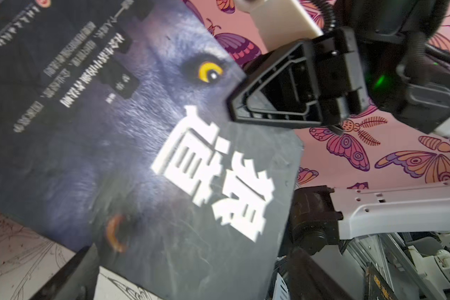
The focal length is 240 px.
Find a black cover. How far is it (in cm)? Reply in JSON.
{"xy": [53, 164], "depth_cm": 11.0}
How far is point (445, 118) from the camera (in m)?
0.240
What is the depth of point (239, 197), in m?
0.163
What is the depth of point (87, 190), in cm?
11.5
